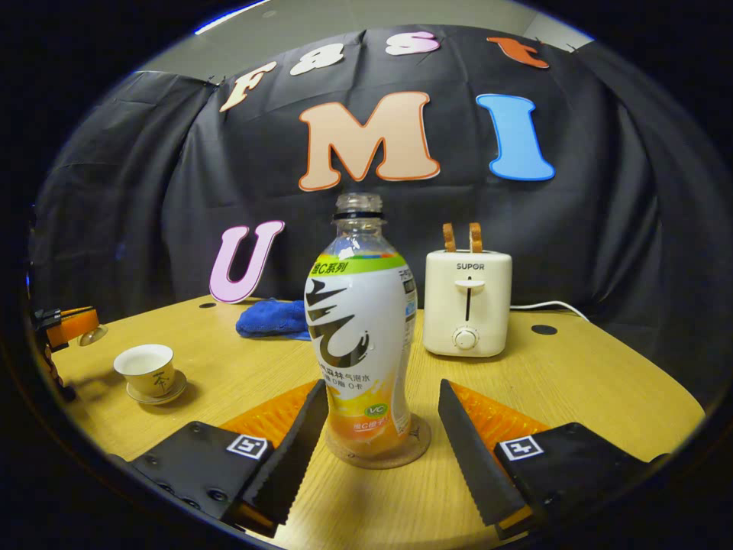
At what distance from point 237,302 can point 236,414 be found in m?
0.576

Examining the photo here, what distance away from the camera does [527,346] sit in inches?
12.81

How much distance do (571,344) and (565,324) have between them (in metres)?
0.121

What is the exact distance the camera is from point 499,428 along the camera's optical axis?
76mm

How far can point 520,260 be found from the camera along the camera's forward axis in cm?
48.1

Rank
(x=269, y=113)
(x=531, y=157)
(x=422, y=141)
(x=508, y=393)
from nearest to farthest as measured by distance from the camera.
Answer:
(x=508, y=393) < (x=531, y=157) < (x=422, y=141) < (x=269, y=113)

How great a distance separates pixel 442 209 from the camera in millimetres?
538

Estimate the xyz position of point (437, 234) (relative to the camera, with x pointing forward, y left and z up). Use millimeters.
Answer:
(557, -167, 111)

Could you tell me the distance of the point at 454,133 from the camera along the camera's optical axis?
484mm

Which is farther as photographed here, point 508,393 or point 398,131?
point 398,131

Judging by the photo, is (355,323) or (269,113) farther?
(269,113)

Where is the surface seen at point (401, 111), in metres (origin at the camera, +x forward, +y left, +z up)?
(0.521, -0.080, 0.502)

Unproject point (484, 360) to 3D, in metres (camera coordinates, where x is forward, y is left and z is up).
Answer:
(0.309, -0.171, -0.142)

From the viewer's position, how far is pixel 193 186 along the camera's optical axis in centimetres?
82.3

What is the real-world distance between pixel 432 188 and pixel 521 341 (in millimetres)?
428

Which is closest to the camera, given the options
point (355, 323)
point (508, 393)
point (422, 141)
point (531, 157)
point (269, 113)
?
point (355, 323)

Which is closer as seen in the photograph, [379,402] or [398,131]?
[379,402]

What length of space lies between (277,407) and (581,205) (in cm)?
66.1

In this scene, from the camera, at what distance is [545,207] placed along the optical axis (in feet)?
1.408

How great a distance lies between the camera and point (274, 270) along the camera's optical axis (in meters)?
0.743

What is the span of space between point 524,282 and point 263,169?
0.855 m

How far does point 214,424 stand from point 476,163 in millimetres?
697

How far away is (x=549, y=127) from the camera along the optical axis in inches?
14.66
